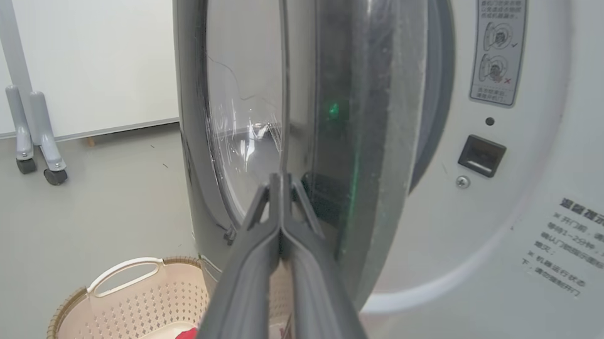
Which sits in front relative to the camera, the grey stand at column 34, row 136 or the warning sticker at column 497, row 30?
warning sticker
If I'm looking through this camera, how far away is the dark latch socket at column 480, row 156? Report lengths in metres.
0.164
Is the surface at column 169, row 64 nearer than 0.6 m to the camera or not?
No.
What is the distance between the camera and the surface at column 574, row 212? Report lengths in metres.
0.138
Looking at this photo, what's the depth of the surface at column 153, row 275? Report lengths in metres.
0.408
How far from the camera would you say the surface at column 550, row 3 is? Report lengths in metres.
0.129
